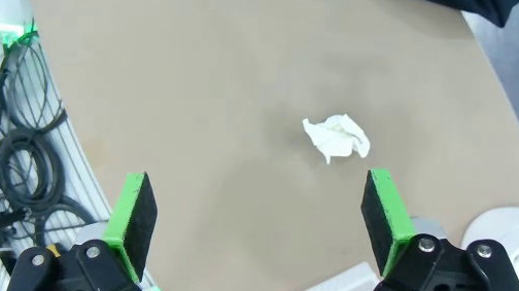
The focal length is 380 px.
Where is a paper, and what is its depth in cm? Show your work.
Location: (338, 136)
Endpoints: (312, 142), (364, 132)
Span in the image = sqrt((364 - 312)**2 + (142 - 132)**2) = 53 px
Real span ~ 6.8 cm
Distance from the camera = focal length * real span / span in the image = 380 * 6.8 / 53 = 48.8 cm
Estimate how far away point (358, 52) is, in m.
0.490
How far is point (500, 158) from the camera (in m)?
0.466
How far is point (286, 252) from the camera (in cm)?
49.3
